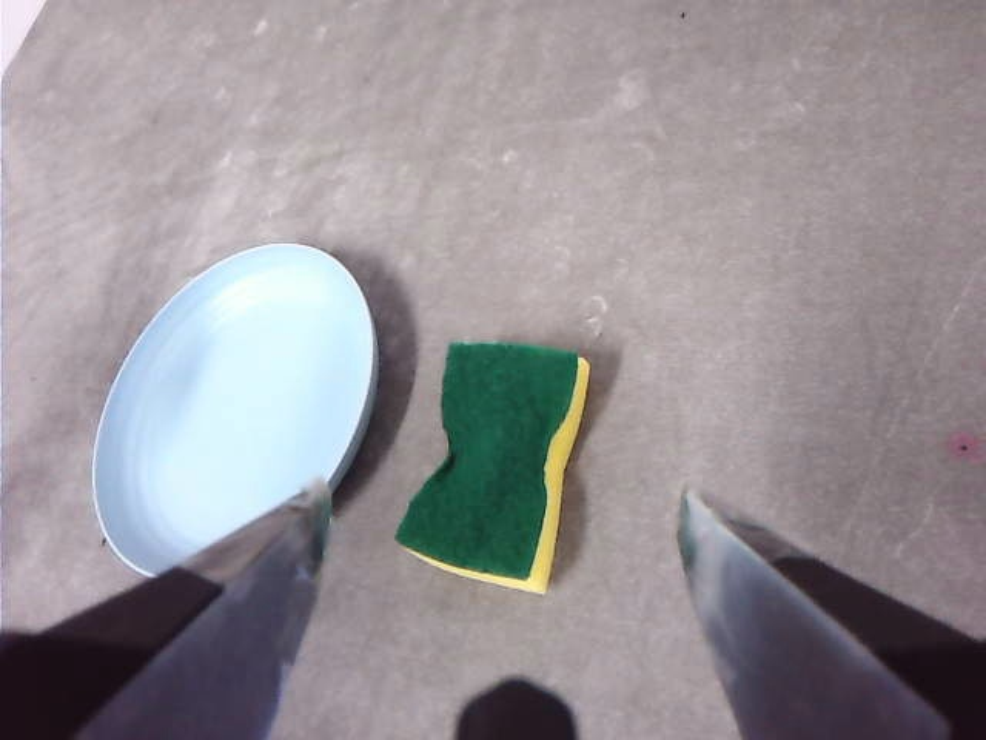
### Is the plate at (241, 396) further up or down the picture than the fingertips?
up

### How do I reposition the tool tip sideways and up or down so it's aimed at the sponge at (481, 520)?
left 1.0 cm; down 9.3 cm

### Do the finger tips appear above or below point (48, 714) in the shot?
above

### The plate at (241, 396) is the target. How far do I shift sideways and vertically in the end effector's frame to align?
left 16.0 cm; down 9.7 cm

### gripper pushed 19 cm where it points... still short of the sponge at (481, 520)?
no

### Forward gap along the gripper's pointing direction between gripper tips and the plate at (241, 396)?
27.3 cm

